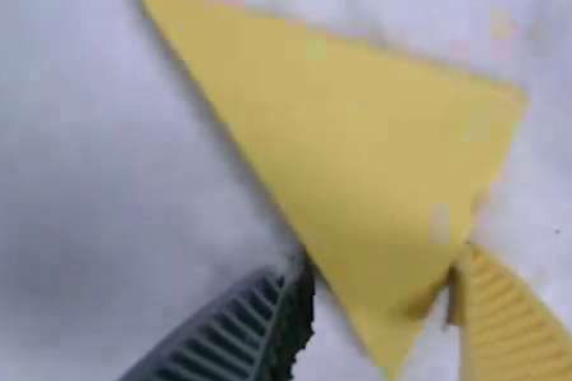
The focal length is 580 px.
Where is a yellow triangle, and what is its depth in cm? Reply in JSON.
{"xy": [376, 146], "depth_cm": 11.9}
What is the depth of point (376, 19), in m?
0.113
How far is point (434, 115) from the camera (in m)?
0.117
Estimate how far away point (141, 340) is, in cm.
14.3
